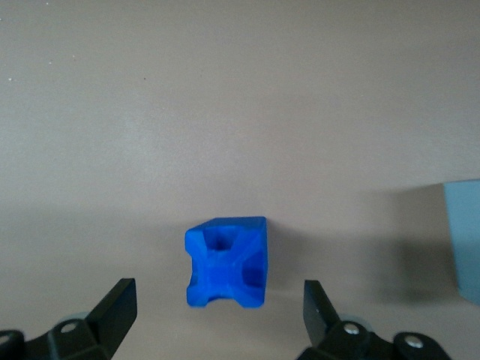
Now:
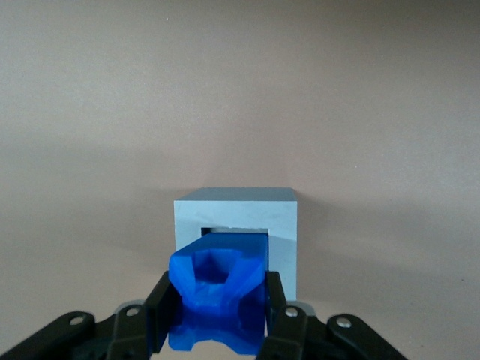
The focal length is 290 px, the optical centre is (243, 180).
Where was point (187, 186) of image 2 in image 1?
[427, 181]
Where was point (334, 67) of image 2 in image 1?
out of view
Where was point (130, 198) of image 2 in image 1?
[352, 204]
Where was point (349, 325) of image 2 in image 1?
on the gripper
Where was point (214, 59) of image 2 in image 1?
[443, 29]
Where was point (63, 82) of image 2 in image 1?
[257, 76]
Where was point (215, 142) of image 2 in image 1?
[457, 123]
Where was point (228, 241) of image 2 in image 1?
moved
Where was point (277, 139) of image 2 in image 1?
out of view
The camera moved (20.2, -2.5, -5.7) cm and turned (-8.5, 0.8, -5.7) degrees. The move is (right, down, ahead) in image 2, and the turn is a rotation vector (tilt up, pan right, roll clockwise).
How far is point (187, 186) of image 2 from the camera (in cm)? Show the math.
Same point in image 1: (427, 181)
Lens distortion: small
With the camera's turn undone = (427, 181) rotated by (8.5, -0.8, 5.7) degrees = (424, 156)
Parallax in x = 424 - 187 = 237 px
Pixels from centre = 424 - 243 = 181 px
Depth = (focal length · move right - pixels from centre · move ahead) / parallax = (290 · 20.2 - 181 · (-5.7)) / 237 = (5858 - (-1031.7)) / 237 = 6889.7 / 237 = 29.1 cm
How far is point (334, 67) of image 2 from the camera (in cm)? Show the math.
Same point in image 1: out of view, so can't triangulate
Depth ≈ 26.6 cm
